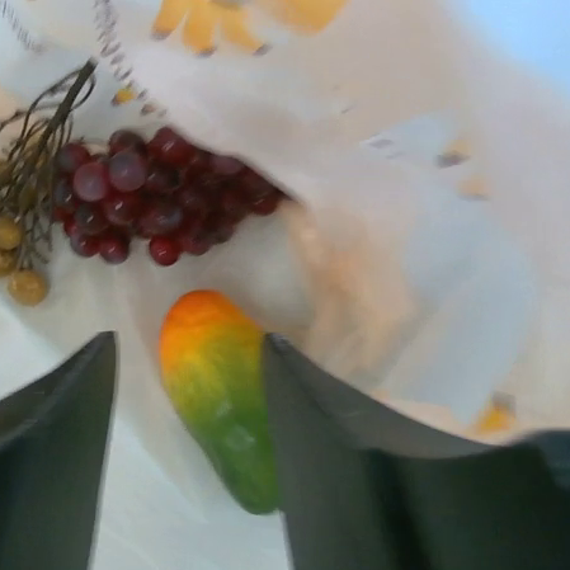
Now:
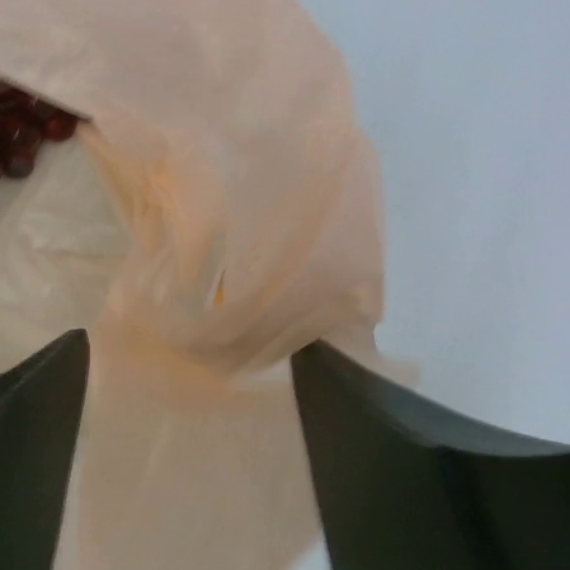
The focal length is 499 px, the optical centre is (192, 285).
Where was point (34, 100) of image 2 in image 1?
[255, 179]
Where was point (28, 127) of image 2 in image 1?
[239, 202]
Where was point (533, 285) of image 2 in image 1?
out of view
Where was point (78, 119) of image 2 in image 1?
[282, 198]
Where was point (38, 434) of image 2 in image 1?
on the gripper
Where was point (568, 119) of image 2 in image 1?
out of view
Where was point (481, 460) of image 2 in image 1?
on the gripper
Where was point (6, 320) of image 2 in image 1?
hidden
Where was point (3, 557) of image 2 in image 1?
on the gripper
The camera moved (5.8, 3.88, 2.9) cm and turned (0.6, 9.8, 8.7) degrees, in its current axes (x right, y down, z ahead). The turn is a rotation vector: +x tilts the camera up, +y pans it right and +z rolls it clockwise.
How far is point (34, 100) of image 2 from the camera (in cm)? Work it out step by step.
Same point in image 1: (255, 179)
Lens distortion: small
Without the rotation = (255, 179) rotated by (-0.6, -9.8, -8.7) degrees = (153, 183)
Shift in x = 153 - 34 = 119 px
Pixels from centre = 153 - 192 = -39 px
Depth = (focal length · move right - pixels from centre · move ahead) / shift = (499 · 5.8 - (-39) · 2.9) / 119 = (2894.2 - (-113.1)) / 119 = 3007.3 / 119 = 25.3 cm
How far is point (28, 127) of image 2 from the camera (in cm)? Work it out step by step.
Same point in image 1: (239, 202)
Lens distortion: small
Without the rotation = (239, 202) rotated by (-0.6, -9.8, -8.7) degrees = (141, 208)
Shift in x = 141 - 28 = 113 px
Pixels from centre = 141 - 192 = -51 px
Depth = (focal length · move right - pixels from centre · move ahead) / shift = (499 · 5.8 - (-51) · 2.9) / 113 = (2894.2 - (-147.9)) / 113 = 3042.1 / 113 = 26.9 cm
